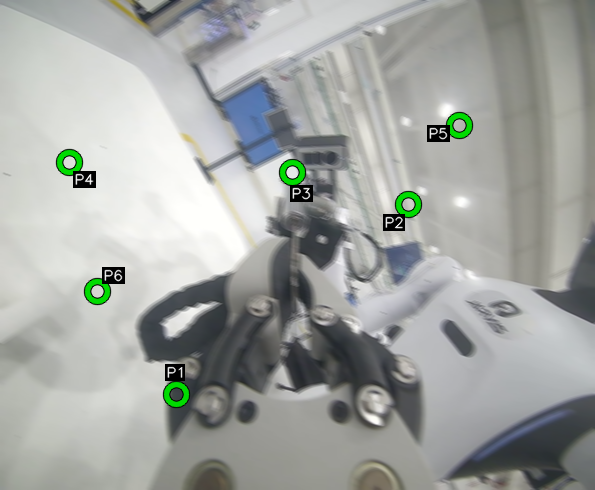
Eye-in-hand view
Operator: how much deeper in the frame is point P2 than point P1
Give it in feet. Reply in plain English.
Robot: Approximately 16.4 feet.
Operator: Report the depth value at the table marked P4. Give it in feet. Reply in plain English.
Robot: About 0.9 feet from the camera.
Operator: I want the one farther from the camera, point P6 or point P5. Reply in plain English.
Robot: That would be point P5.
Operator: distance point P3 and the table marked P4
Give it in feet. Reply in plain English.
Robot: Looks like 13.9 feet.
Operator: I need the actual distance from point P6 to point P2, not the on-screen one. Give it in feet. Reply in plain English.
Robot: roughly 18.9 feet
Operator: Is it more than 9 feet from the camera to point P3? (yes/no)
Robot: Yes.
